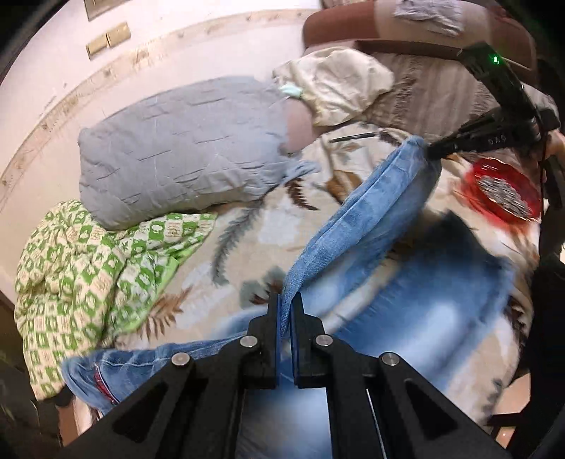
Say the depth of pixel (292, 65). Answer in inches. approximately 23.5 inches
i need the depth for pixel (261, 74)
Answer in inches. approximately 28.3 inches
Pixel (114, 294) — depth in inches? approximately 13.1 inches
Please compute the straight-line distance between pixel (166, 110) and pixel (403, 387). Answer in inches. approximately 23.7 inches
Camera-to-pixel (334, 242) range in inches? approximately 5.1 inches
